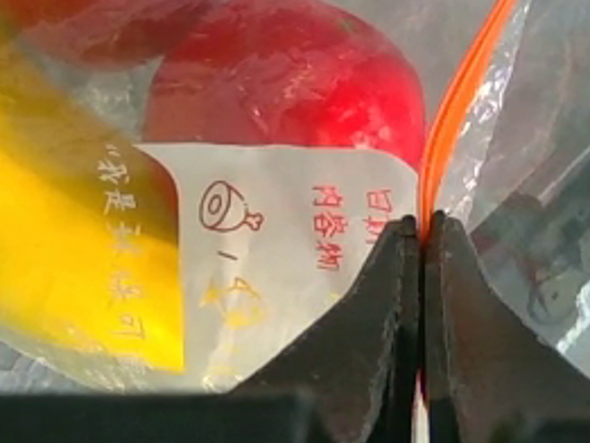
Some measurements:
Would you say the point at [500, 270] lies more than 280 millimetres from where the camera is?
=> Yes
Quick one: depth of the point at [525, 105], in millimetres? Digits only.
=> 491
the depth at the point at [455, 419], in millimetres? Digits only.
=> 74
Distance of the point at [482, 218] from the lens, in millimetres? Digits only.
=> 498
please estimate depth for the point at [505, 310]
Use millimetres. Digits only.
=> 106
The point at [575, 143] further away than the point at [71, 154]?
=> Yes
